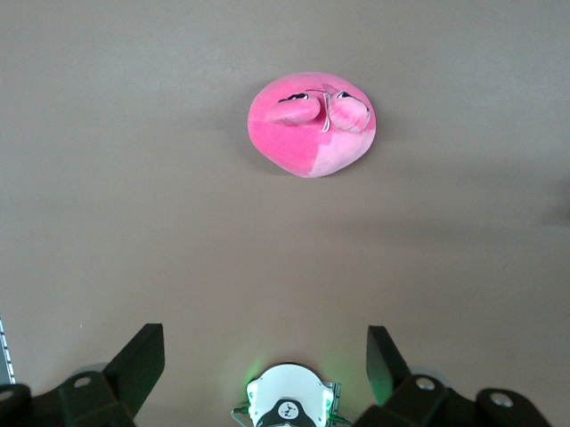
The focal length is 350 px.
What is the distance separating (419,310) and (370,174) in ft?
0.916

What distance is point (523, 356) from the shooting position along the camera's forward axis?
657 millimetres

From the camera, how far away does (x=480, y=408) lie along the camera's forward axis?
0.097 metres

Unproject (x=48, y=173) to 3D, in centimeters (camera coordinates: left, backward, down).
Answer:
(43.7, -62.6, -8.0)

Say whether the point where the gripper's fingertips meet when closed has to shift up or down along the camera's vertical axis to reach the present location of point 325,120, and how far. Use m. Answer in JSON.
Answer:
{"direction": "up", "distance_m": 0.180}

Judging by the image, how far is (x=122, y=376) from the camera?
0.378 ft

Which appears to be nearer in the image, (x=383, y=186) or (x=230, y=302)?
(x=383, y=186)

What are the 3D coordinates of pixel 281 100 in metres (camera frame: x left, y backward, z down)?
(0.007, -0.414, -0.141)

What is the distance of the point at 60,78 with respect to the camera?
1.875ft

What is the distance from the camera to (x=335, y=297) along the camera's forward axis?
2.141 ft

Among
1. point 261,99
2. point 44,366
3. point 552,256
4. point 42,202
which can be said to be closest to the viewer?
point 261,99

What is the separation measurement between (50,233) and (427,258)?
0.712 m

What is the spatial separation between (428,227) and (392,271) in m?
0.103

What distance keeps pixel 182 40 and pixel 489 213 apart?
1.892 feet

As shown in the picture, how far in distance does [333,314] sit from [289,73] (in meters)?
0.440

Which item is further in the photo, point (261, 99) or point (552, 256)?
point (552, 256)

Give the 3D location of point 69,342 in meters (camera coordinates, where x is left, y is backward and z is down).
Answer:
(0.475, -0.743, 0.273)

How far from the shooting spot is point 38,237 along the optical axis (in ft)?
2.195

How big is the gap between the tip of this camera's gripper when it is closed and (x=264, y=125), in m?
0.344

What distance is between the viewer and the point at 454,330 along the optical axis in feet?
2.141

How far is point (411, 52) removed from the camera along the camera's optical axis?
1.692ft

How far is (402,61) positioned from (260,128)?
246 mm

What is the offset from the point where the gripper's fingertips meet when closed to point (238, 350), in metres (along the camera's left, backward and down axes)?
(0.091, -0.545, 0.211)

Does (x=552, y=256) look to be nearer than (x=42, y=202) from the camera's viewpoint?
Yes

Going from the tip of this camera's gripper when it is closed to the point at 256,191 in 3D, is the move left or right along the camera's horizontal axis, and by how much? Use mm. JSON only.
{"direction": "left", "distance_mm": 45}

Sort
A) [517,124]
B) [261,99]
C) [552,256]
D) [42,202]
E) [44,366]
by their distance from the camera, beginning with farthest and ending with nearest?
[44,366]
[42,202]
[552,256]
[517,124]
[261,99]

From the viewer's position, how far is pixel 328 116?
417mm
